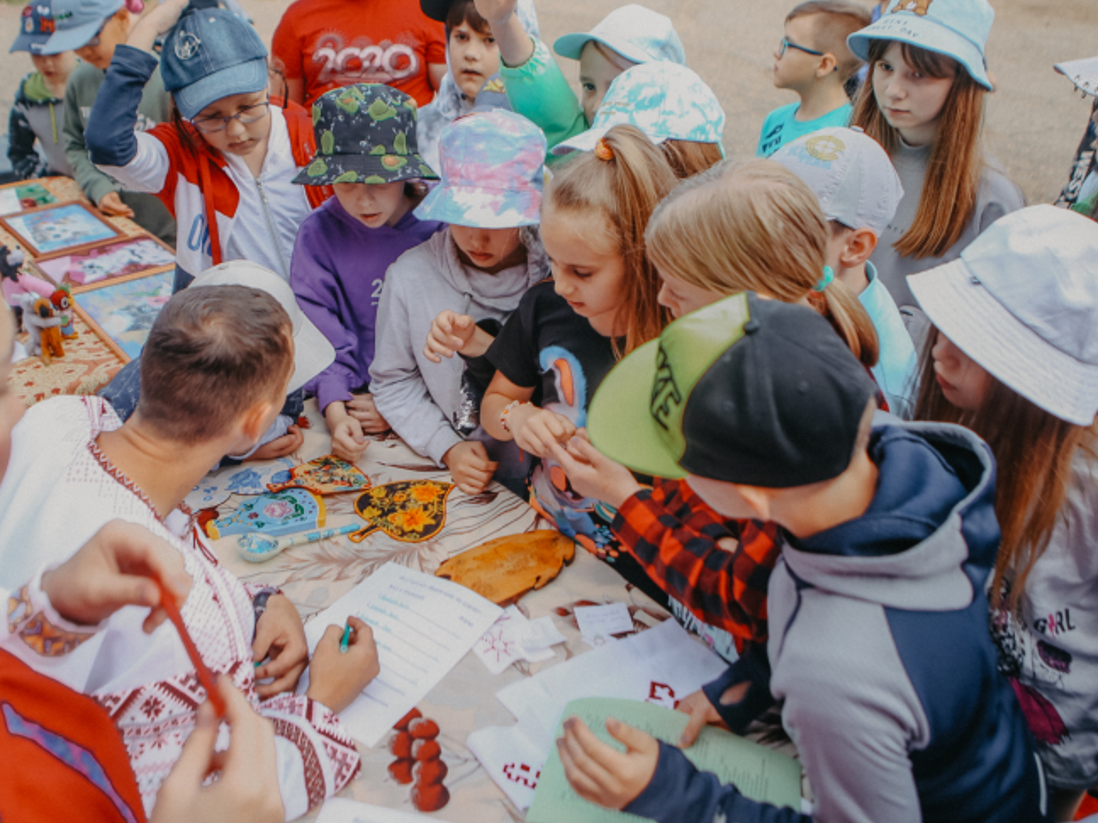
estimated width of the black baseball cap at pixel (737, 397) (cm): 15
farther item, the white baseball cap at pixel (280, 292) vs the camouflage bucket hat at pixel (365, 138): camouflage bucket hat
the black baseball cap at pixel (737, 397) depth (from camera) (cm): 81
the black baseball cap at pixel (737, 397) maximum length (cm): 23
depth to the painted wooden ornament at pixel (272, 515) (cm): 136
